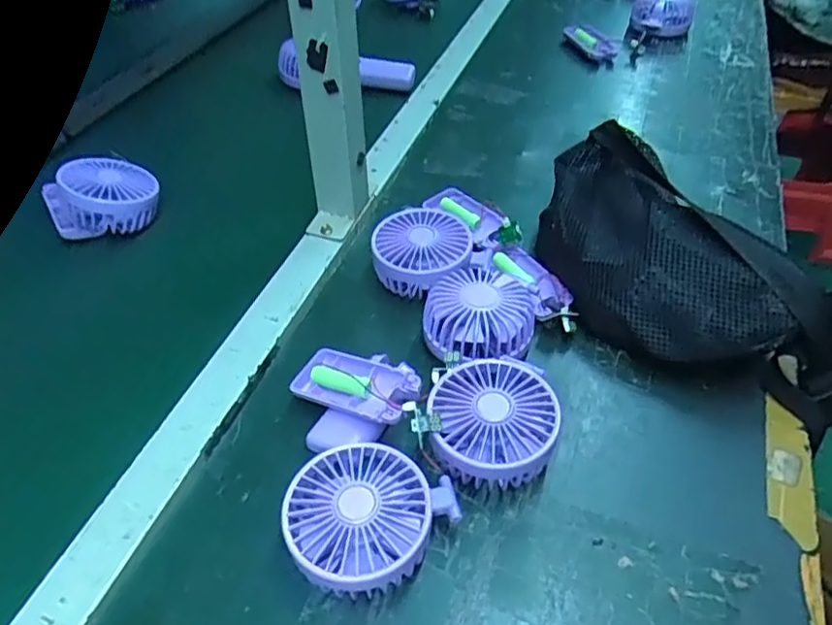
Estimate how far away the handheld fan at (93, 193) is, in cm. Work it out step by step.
Opposite edges: (42, 197), (159, 197)
True span ≈ 11.6 cm
Span in pixels = 159 − 42 = 117 px
Focal length ≈ 620 px
Depth = focal length × true span ÷ span in pixels = 620 × 11.6 ÷ 117 = 61.5 cm
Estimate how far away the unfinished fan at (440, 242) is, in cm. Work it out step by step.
Opposite edges: (386, 289), (498, 211)
True span ≈ 12.4 cm
Span in pixels = √((498 − 386)² + (289 − 211)²) = 136 px
Depth = focal length × true span ÷ span in pixels = 620 × 12.4 ÷ 136 = 56.5 cm
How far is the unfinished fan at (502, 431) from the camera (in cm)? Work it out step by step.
Opposite edges: (426, 411), (560, 411)
True span ≈ 9.2 cm
Span in pixels = 560 − 426 = 134 px
Depth = focal length × true span ÷ span in pixels = 620 × 9.2 ÷ 134 = 42.6 cm
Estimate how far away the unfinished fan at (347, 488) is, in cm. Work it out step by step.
Opposite edges: (368, 358), (351, 597)
True span ≈ 15.6 cm
Span in pixels = √((368 − 351)² + (597 − 358)²) = 240 px
Depth = focal length × true span ÷ span in pixels = 620 × 15.6 ÷ 240 = 40.3 cm
